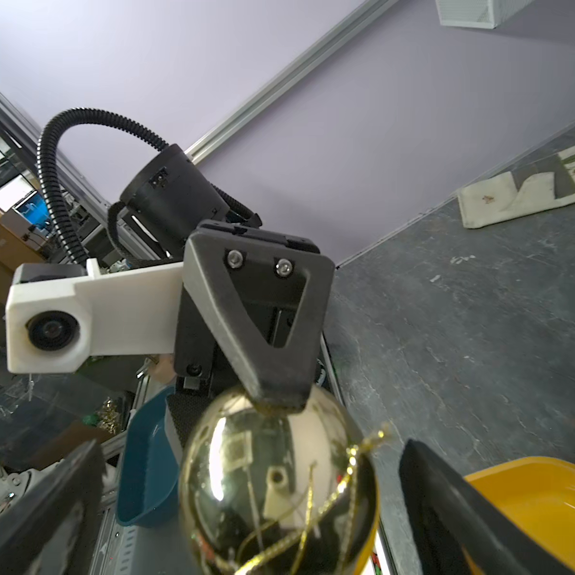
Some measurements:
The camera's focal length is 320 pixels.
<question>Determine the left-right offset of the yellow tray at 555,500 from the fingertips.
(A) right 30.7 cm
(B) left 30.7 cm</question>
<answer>A</answer>
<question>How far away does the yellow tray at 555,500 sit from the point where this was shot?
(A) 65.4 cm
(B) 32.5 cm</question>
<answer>B</answer>
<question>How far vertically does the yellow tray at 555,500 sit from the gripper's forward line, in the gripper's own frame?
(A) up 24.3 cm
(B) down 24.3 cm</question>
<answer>B</answer>
